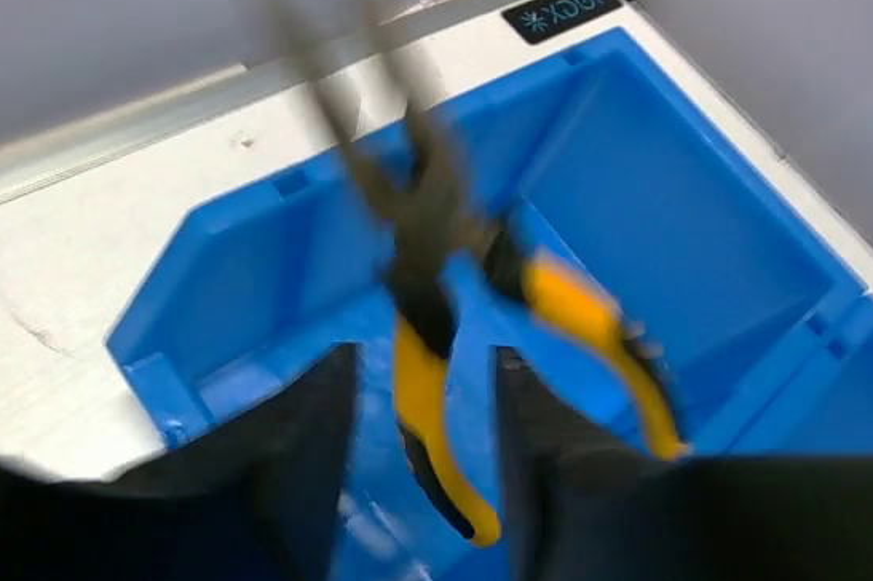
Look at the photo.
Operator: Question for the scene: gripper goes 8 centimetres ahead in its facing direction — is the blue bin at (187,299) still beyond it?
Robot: nope
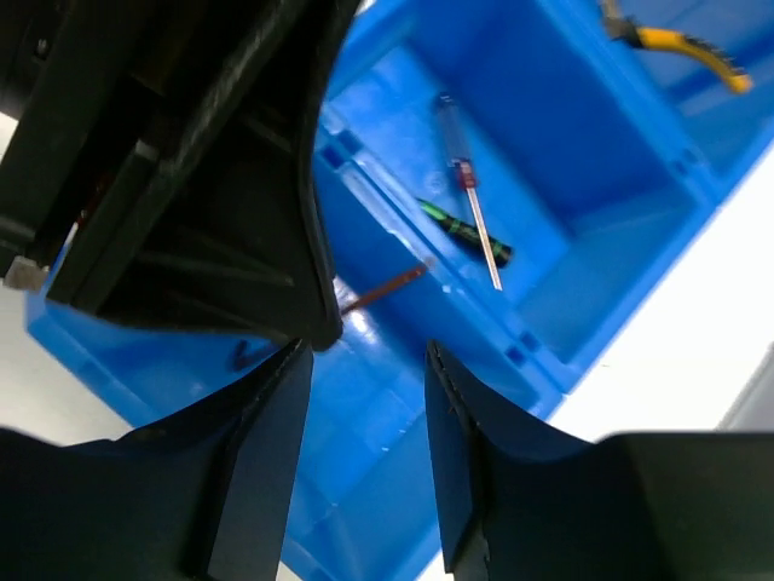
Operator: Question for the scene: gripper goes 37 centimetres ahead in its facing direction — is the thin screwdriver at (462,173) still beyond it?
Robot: nope
